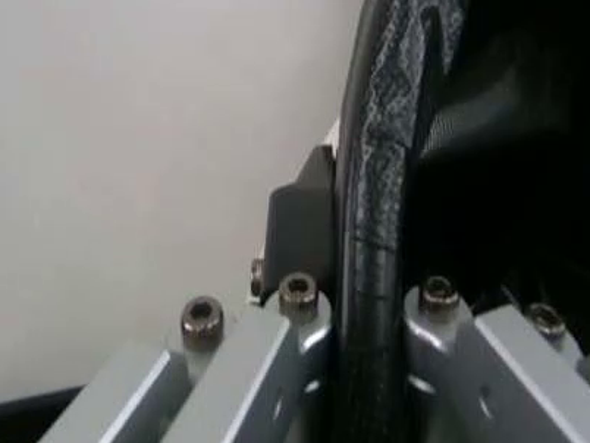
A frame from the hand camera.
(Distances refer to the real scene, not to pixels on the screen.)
est. distance the point at (47, 100) to the point at (289, 18): 8.1 in
which nearer the point at (104, 299) vs the point at (47, 100): The point at (47, 100)
estimated depth of the point at (289, 18): 15.7 in
the point at (148, 72)-to-point at (11, 346) depth gap: 3.4 in
depth at the point at (129, 2): 14.2 in
